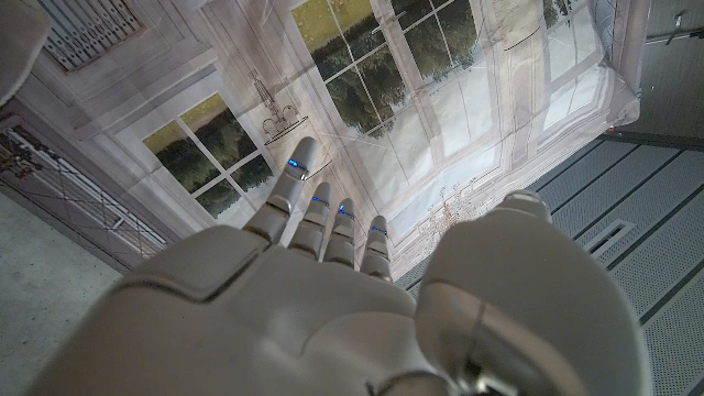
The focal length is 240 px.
closer: pixel (284, 51) or pixel (642, 36): Pixel (284, 51).
closer: pixel (580, 132) or pixel (160, 51): Pixel (160, 51).
closer: pixel (340, 136) or pixel (275, 55): Pixel (275, 55).
camera range to pixel (568, 195): 165.2cm.
direct distance pixel (642, 36)–pixel (160, 51): 123.7cm.
